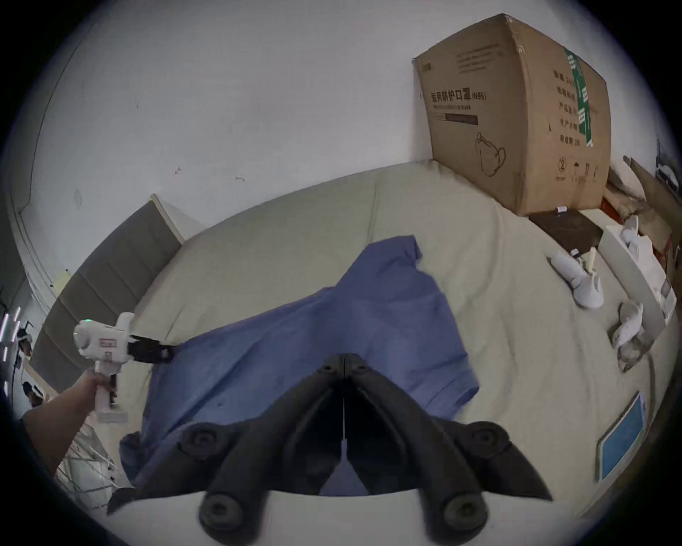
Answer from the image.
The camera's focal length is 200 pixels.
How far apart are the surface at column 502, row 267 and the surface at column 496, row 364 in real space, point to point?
about 175 mm

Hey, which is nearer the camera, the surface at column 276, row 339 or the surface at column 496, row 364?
the surface at column 496, row 364

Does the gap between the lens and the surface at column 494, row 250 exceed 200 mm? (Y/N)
Y

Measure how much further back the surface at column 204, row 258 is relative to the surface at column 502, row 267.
about 385 mm

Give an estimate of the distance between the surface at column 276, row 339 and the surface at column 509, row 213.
about 575 mm

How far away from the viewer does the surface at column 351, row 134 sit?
about 748 mm

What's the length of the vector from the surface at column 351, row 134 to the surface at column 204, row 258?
about 800 mm

